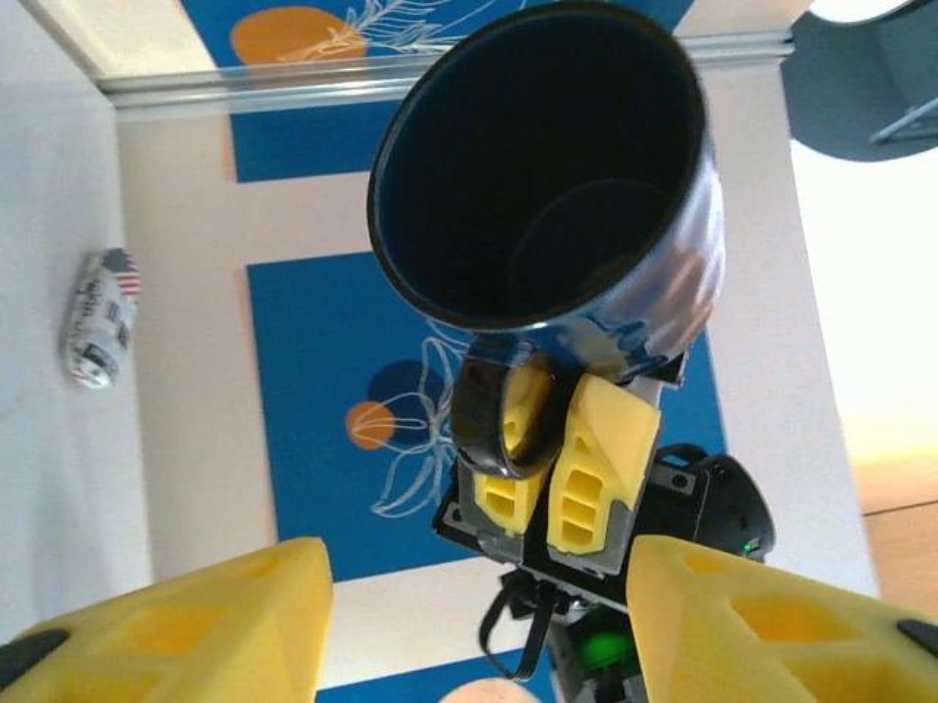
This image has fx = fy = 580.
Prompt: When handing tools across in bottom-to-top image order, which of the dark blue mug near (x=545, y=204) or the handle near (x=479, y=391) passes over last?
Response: The dark blue mug.

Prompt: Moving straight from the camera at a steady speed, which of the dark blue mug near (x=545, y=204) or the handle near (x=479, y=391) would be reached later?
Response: The dark blue mug.

